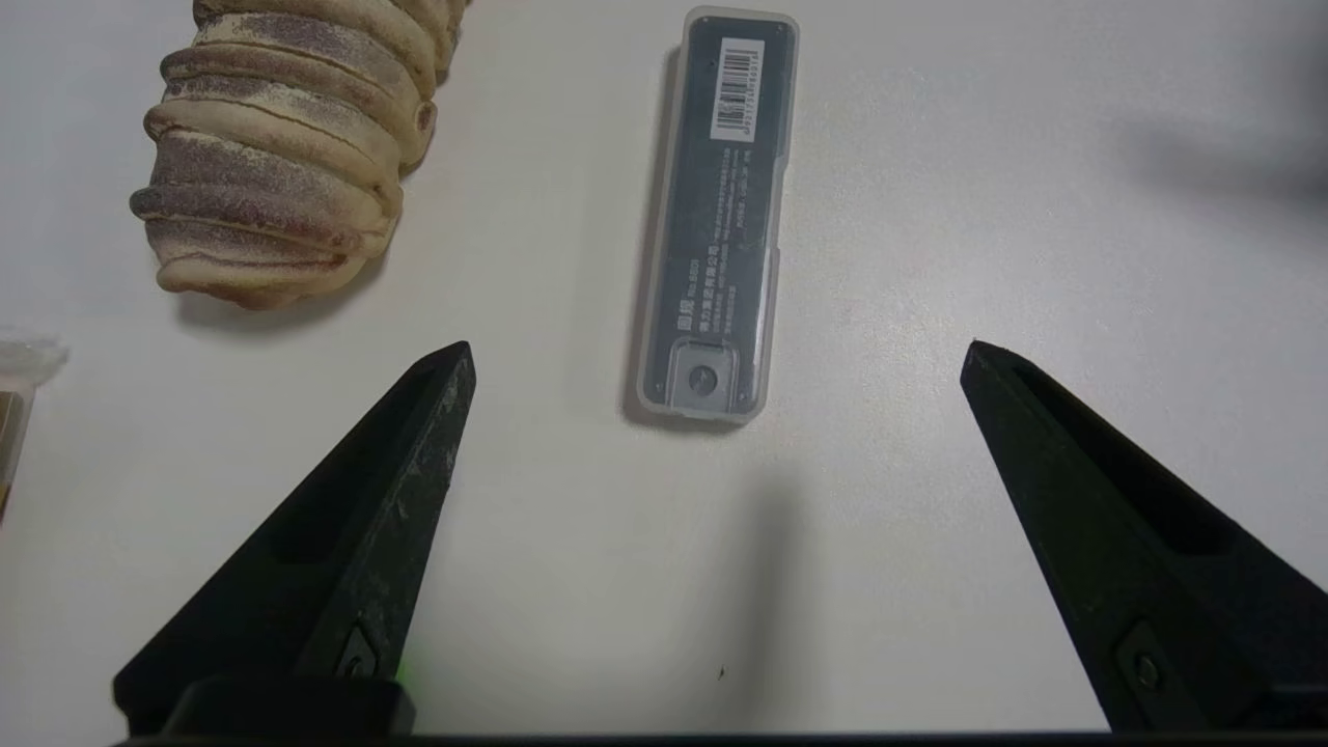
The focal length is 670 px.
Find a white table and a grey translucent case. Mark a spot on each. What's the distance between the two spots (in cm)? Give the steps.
White table: at (986, 208), depth ≈ 20.3 cm
Grey translucent case: at (716, 218), depth ≈ 18.9 cm
Offset across the image ≈ 8.4 cm
Depth offset = 20.3 − 18.9 = 1.4 cm
Distance = √(offset across the image² + depth offset²) = √(8.4² + 1.4²) = 8.5 cm
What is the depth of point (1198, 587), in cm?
7.0
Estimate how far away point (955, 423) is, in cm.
19.1
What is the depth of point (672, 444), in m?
0.193
